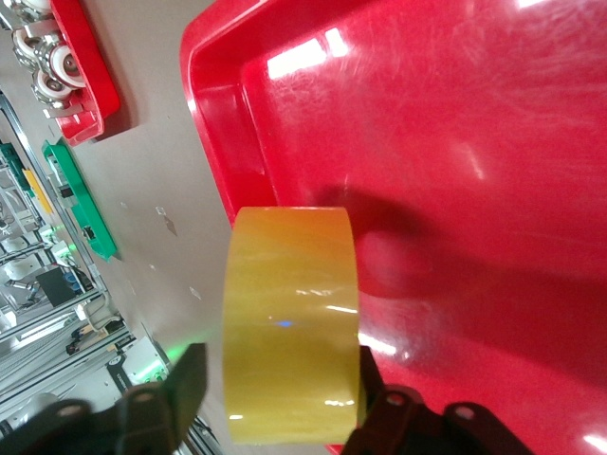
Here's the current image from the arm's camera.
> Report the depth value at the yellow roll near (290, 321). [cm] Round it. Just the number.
13
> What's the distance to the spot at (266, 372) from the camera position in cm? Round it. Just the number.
13
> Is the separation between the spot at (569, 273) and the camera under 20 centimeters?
Yep
